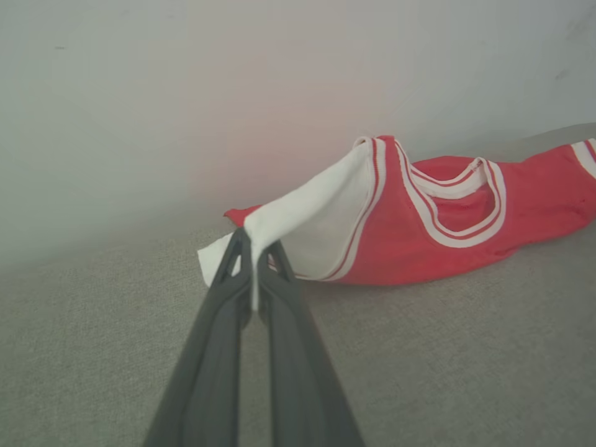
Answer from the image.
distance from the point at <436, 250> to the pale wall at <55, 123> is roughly 0.410 metres
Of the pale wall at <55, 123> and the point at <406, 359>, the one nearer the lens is the point at <406, 359>.
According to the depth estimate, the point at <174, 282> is 0.257 metres from the camera.
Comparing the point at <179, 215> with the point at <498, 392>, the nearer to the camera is the point at <498, 392>.
